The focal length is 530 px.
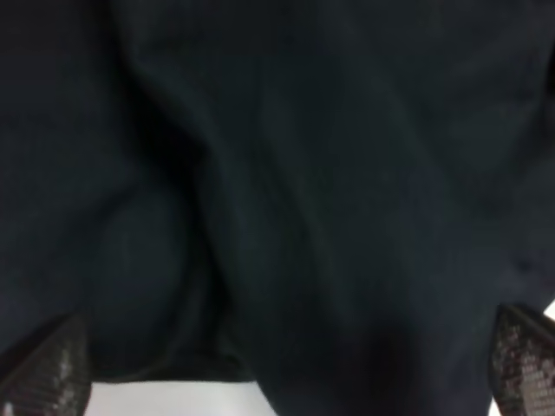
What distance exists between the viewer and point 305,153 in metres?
0.185

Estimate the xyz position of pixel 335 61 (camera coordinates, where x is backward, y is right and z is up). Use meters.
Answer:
(-0.183, 0.019, 0.051)

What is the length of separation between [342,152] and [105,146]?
82 millimetres

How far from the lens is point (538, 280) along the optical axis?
224mm

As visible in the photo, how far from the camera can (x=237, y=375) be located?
206mm

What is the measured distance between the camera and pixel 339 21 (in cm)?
18.0

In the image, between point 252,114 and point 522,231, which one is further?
point 522,231

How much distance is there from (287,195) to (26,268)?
0.297 ft

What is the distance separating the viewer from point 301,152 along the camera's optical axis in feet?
0.605

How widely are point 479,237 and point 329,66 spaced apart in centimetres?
8.9

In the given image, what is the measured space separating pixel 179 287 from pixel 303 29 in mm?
97

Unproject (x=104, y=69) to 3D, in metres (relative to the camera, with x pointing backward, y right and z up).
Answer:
(-0.170, -0.056, 0.045)

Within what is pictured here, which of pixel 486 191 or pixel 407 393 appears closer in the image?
pixel 407 393

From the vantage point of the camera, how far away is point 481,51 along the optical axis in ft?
0.642

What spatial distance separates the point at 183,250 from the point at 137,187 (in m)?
0.027

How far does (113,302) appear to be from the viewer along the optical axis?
7.11 inches

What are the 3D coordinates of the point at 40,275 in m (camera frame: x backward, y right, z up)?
(-0.179, -0.080, -0.022)

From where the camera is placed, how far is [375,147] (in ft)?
0.631

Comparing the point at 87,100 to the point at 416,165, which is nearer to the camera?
the point at 87,100

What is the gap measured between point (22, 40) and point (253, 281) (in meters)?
0.105

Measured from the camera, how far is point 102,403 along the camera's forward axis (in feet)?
0.673
